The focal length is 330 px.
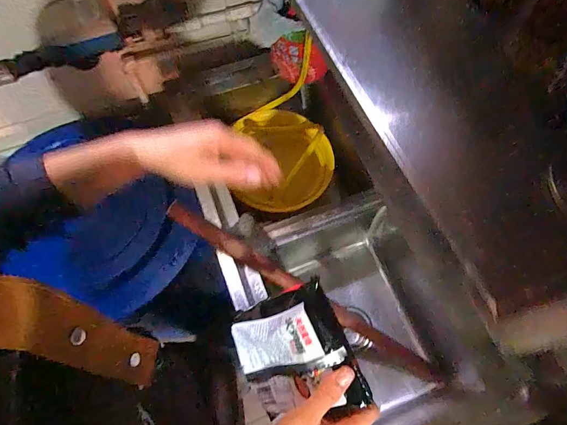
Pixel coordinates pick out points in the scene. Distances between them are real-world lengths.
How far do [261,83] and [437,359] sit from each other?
2.679 ft

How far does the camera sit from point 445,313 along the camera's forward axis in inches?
29.61

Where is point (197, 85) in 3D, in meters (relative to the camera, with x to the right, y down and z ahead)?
(-0.228, -0.345, 0.976)

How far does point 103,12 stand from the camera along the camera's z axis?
0.775 metres

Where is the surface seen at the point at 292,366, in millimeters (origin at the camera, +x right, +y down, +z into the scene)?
(11, 162, 340)

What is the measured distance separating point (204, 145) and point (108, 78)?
0.695 m

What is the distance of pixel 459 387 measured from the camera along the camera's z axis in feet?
2.182

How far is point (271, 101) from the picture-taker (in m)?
0.974

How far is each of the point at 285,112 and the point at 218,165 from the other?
63.5 cm

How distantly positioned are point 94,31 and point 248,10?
34.0 centimetres

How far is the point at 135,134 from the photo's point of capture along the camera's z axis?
1.268ft

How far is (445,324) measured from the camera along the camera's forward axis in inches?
29.27

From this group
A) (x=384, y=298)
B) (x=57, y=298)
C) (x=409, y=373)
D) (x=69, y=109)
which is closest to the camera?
(x=57, y=298)

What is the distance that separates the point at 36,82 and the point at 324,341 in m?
0.904

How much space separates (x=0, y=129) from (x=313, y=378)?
101.1cm

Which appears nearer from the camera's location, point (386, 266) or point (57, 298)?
point (57, 298)

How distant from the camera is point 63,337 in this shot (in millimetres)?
216

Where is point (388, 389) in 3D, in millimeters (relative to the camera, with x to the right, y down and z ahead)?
(249, 418, 737)

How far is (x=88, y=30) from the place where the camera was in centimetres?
77.3

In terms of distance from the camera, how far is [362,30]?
56.1 centimetres

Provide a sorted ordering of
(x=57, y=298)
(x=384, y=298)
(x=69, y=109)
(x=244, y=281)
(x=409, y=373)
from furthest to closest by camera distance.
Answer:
(x=69, y=109)
(x=384, y=298)
(x=409, y=373)
(x=244, y=281)
(x=57, y=298)

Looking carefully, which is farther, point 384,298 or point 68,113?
point 68,113

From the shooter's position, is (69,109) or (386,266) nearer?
(386,266)
